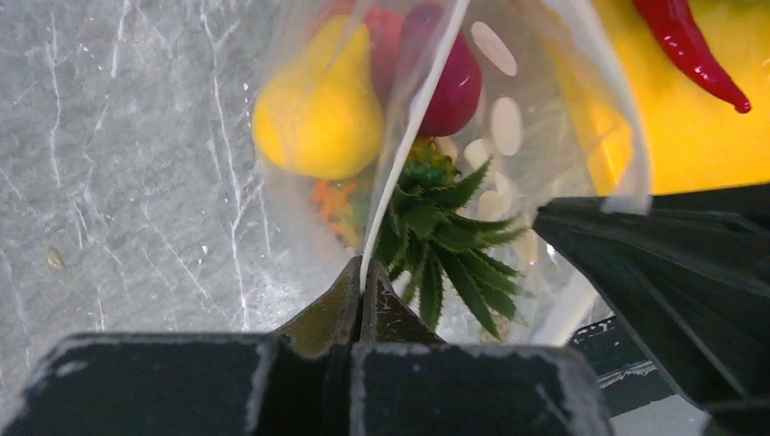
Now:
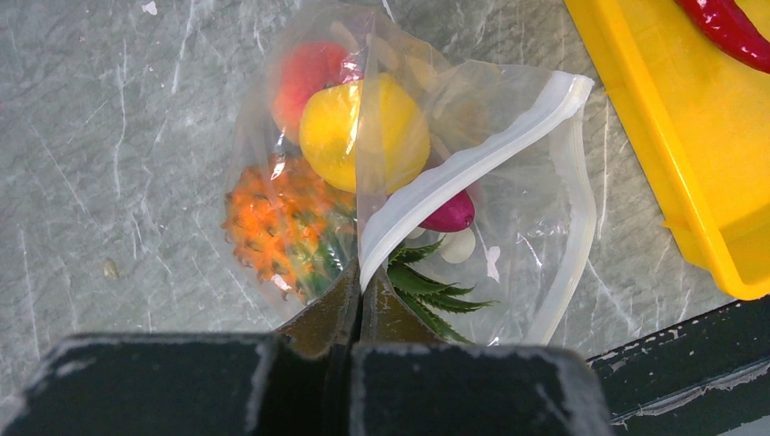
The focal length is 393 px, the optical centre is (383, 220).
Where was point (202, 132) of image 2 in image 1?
[147, 120]
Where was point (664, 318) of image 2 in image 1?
[596, 313]
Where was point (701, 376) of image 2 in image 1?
[622, 363]
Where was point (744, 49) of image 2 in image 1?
[696, 69]
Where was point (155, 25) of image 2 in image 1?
[88, 0]
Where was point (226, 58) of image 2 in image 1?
[171, 42]
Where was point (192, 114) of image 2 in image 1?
[136, 101]
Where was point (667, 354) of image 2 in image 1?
[596, 344]
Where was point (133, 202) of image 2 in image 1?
[74, 191]
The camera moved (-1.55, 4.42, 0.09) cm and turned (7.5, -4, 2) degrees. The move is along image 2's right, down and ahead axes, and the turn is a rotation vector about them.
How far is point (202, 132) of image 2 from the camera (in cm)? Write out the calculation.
Same point in image 1: (147, 120)
Lens distortion: small
Without the rotation = (147, 120) rotated by (-7.5, 4, -2) degrees = (185, 183)
Parallax in y = 183 - 132 = 51 px
Pixels from centre = 183 - 220 = -37 px
Depth = (focal length · move down - pixels from centre · move ahead) / parallax = (393 · 4.42 - (-37) · 0.09) / 51 = (1737.06 - (-3.33)) / 51 = 1740.39 / 51 = 34.1 cm
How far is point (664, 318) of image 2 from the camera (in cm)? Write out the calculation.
Same point in image 1: (596, 313)
Lens distortion: small
Without the rotation = (596, 313) rotated by (-7.5, 4, -2) degrees = (647, 366)
Parallax in y = 366 - 318 = 48 px
Pixels from centre = 366 - 220 = 146 px
Depth = (focal length · move down - pixels from centre · move ahead) / parallax = (393 · 4.42 - 146 · 0.09) / 48 = (1737.06 - 13.14) / 48 = 1723.92 / 48 = 35.9 cm
